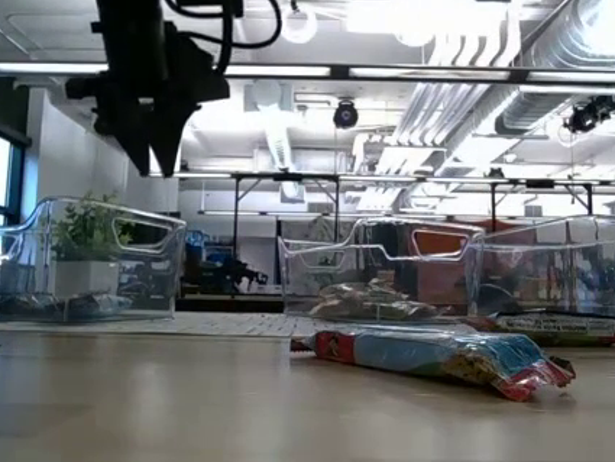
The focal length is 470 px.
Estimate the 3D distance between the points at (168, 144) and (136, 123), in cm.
5.3
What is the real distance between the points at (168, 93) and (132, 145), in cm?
10.7
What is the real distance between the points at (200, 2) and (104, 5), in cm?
8.3
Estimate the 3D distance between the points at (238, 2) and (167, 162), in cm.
16.7
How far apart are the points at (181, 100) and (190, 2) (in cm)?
10.7
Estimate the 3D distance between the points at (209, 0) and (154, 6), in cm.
4.9
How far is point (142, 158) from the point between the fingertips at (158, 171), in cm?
2.2
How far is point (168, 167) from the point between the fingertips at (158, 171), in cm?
2.3
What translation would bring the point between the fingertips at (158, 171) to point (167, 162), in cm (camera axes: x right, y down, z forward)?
1.6, -0.5, -2.1
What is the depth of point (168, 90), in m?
0.403
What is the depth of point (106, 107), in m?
0.461
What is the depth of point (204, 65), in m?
0.493
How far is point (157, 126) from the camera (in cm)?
44.3
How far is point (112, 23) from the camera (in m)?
0.416
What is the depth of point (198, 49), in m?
0.483
